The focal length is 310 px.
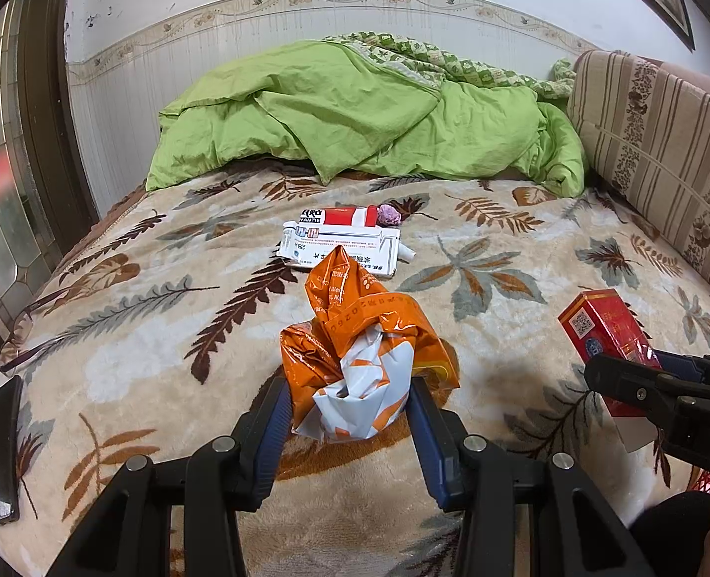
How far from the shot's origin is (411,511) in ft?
0.406

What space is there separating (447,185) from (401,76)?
280 millimetres

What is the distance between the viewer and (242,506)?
2.25 inches

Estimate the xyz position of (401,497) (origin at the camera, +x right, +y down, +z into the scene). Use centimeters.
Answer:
(2.5, 10.8, 13.1)

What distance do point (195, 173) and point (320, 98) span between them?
0.317 m

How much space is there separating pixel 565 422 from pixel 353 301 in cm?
17.1

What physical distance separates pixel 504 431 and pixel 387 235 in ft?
0.699

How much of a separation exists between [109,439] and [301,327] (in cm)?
17.6

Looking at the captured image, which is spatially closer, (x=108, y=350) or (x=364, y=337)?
(x=364, y=337)

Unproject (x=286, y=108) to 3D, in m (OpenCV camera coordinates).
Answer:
(-0.128, -0.346, 0.503)

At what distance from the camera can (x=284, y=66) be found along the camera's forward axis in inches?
19.25

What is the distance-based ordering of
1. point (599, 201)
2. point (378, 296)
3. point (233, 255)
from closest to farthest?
point (378, 296) → point (233, 255) → point (599, 201)

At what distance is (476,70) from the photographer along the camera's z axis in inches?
24.92

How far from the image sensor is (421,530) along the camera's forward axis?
0.377 feet

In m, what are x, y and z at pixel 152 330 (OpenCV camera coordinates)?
(-0.187, 0.036, 0.235)

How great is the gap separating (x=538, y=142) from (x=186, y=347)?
85.6 centimetres

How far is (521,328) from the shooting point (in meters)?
0.237

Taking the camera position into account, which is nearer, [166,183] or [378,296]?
[378,296]

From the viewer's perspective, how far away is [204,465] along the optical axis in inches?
2.39

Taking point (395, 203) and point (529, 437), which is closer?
point (529, 437)

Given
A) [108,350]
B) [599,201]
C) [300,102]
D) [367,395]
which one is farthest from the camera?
[599,201]

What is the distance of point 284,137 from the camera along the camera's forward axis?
0.510 m

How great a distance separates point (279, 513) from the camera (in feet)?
0.402
